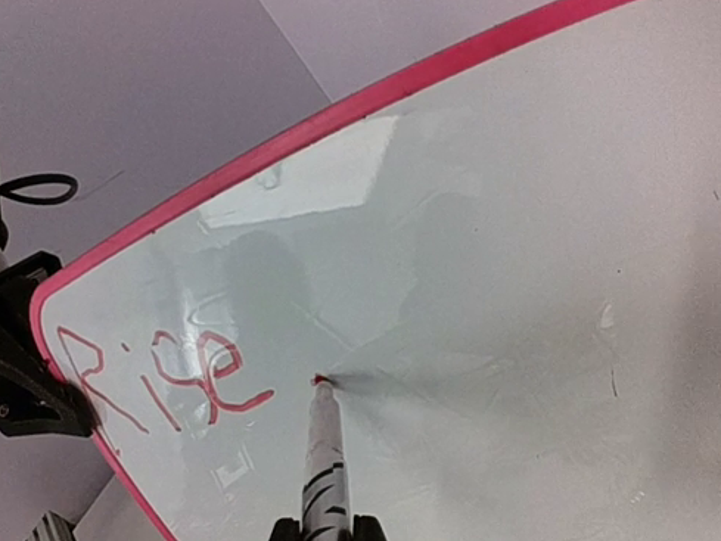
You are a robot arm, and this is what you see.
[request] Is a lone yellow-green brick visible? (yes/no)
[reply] no
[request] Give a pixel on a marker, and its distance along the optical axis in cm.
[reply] 326,493, 10 cm
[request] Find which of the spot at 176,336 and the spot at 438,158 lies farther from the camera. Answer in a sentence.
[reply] Between the spot at 176,336 and the spot at 438,158, the more distant from the lens is the spot at 176,336.
